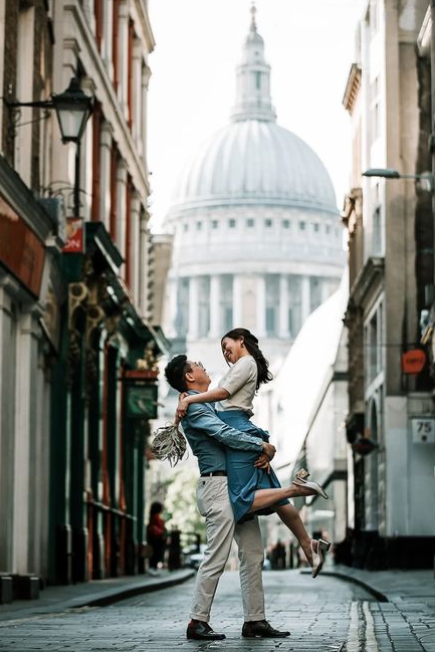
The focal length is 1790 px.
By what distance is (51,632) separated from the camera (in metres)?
11.9

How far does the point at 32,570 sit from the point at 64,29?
966 cm

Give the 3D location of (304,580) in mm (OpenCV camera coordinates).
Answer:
(1877, 5460, 38428)

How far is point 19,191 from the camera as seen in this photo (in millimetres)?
20105

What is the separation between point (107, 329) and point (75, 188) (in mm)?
9023

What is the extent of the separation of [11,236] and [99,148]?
600 inches

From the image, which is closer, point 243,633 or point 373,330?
point 243,633

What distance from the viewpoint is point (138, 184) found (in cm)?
4352

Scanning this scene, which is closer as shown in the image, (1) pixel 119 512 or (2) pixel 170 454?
(2) pixel 170 454

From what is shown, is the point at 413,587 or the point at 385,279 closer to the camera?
the point at 413,587

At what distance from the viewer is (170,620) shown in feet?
46.9

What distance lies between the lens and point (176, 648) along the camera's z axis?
33.5 feet

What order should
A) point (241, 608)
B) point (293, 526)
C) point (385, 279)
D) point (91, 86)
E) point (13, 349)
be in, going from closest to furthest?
point (293, 526) < point (241, 608) < point (13, 349) < point (91, 86) < point (385, 279)

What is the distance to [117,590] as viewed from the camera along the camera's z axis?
74.2ft

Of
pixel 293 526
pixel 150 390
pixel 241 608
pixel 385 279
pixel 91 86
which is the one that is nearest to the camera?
pixel 293 526

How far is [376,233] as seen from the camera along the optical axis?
5314cm

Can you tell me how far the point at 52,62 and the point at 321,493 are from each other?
17814 millimetres

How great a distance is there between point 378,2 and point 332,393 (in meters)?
28.0

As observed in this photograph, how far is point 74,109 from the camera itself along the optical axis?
20475mm

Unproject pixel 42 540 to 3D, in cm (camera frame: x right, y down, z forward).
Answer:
(-252, 310, 2581)

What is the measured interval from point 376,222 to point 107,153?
1868cm

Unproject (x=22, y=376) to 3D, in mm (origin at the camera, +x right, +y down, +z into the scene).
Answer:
(-2424, 625, 22239)

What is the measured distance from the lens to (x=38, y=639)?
11.1 m
